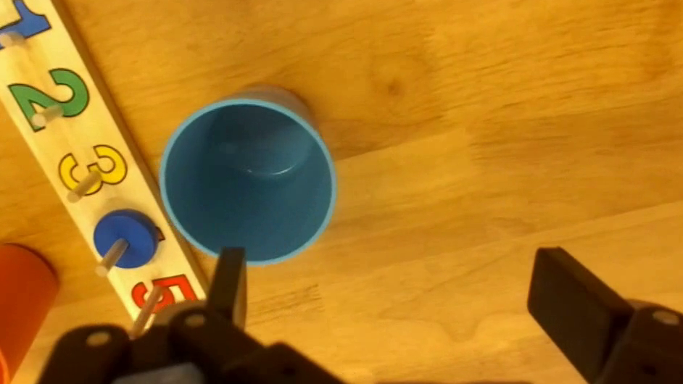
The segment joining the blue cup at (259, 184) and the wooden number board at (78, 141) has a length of 4.2in.
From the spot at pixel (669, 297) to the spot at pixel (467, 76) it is 7.8in.
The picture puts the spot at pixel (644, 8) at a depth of 11.2in.
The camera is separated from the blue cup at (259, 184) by 12.1in.
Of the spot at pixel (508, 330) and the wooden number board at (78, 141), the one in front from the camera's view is the wooden number board at (78, 141).
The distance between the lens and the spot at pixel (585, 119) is 12.1in.
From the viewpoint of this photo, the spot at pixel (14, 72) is 10.9in away.
